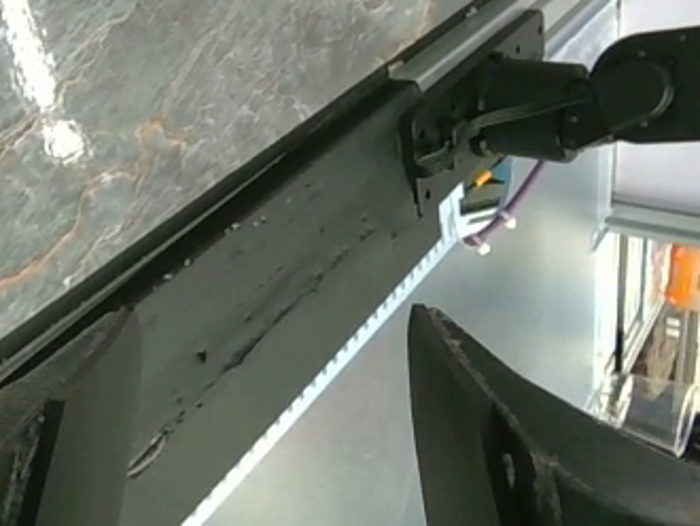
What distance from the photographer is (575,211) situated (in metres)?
0.796

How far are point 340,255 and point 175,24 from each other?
0.172m

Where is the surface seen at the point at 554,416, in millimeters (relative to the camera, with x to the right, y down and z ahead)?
(23, 17, 98)

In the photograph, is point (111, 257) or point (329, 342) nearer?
point (111, 257)

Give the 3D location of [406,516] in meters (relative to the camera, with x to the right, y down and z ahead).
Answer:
(0.038, 0.178, 0.601)

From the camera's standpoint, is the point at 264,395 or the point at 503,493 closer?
the point at 503,493

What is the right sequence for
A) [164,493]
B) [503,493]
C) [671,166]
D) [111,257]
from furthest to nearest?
[671,166] > [164,493] > [111,257] > [503,493]

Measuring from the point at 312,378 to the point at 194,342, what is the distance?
10.3cm

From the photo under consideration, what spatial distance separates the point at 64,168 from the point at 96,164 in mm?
15

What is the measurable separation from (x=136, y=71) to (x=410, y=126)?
0.207 meters

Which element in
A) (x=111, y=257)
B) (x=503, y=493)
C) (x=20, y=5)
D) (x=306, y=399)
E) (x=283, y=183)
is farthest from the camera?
(x=306, y=399)

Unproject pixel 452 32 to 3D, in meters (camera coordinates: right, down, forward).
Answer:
(0.064, -0.144, 0.520)

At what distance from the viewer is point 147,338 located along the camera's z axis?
0.339 meters

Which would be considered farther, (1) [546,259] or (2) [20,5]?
(1) [546,259]

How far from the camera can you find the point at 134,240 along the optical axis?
32.2 cm

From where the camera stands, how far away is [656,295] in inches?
46.00

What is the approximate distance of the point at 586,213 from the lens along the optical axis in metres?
0.824

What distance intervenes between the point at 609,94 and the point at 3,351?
0.352 metres

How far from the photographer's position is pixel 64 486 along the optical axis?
9.5cm

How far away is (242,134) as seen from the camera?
1.189 ft

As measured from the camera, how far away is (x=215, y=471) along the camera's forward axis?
394 millimetres

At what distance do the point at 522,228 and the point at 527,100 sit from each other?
0.620ft

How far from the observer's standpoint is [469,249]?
1.964 ft
